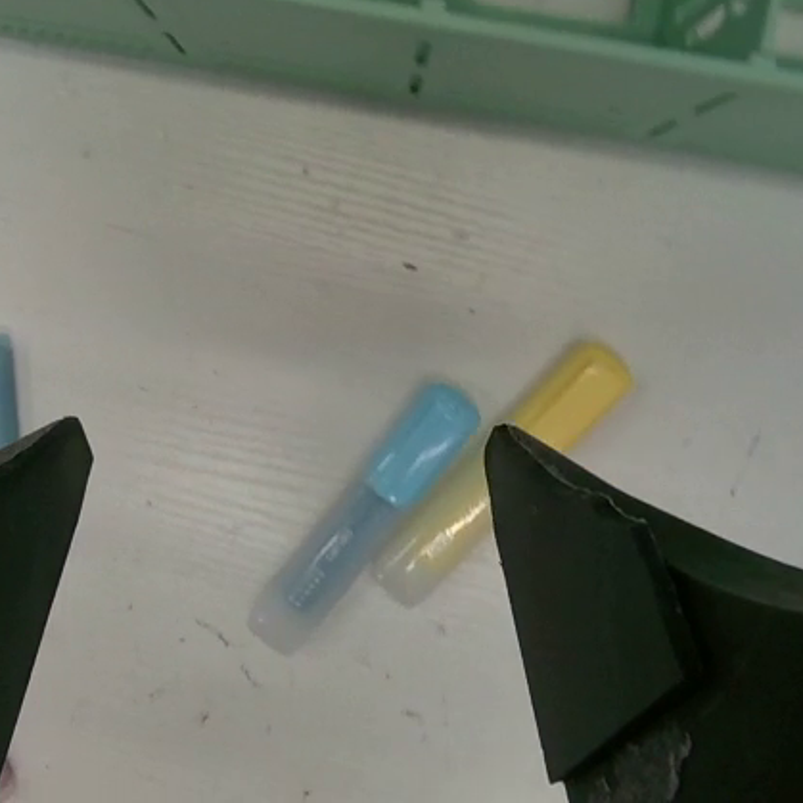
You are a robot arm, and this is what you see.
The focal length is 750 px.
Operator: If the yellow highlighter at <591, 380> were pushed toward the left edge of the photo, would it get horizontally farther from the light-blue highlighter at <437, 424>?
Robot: no
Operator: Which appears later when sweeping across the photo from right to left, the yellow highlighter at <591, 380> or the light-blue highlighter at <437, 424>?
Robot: the light-blue highlighter
